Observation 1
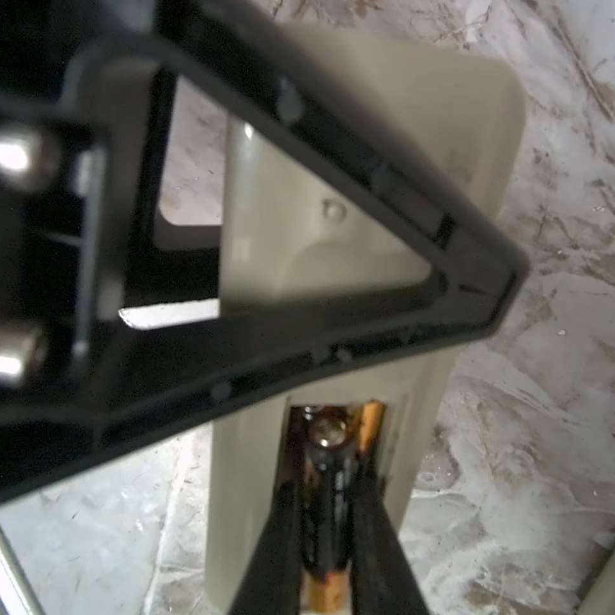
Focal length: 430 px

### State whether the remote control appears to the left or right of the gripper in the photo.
Right

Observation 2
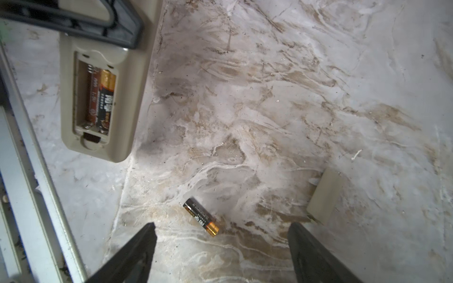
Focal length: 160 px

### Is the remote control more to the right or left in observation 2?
Left

